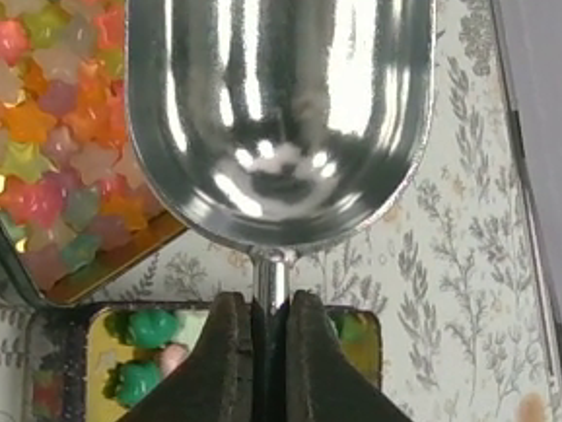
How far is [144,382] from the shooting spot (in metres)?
0.35

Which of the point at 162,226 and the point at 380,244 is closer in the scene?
the point at 162,226

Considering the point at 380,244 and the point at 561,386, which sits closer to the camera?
the point at 380,244

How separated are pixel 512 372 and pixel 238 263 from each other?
267 mm

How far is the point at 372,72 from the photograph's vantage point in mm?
140

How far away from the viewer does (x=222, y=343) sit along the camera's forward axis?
4.44 inches

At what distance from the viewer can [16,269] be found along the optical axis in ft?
0.93

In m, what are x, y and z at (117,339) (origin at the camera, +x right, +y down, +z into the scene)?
(-0.077, 0.060, 0.358)

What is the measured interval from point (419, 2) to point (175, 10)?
1.77 inches

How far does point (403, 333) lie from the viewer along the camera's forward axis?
492 millimetres

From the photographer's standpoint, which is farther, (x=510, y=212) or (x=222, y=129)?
(x=510, y=212)

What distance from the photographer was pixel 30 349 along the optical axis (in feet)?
1.08

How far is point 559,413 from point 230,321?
0.56 metres

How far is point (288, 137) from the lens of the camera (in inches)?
5.44

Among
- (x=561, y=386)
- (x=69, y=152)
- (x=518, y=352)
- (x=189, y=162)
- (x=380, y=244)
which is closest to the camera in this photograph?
(x=189, y=162)

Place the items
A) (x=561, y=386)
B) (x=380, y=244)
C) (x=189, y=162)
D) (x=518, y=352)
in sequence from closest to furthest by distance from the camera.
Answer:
1. (x=189, y=162)
2. (x=380, y=244)
3. (x=518, y=352)
4. (x=561, y=386)

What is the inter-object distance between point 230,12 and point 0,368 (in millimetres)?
240

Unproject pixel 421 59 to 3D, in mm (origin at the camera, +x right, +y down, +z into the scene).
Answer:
(26, -28, 142)

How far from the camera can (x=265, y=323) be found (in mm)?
123

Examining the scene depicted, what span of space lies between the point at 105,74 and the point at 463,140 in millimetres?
290

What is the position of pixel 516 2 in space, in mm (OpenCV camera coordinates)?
(187, -165, 606)

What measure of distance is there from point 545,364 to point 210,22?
0.53 metres

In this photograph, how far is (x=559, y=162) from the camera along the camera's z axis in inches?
23.97
